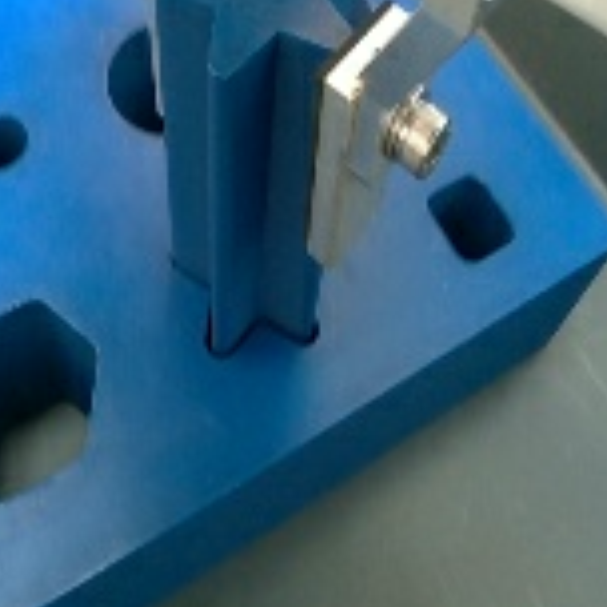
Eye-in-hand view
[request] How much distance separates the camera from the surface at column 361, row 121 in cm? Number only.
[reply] 10.4
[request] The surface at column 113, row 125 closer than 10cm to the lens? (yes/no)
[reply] no
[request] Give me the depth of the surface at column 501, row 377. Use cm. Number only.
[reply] 23.9
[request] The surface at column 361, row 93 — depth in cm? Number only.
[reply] 10.1
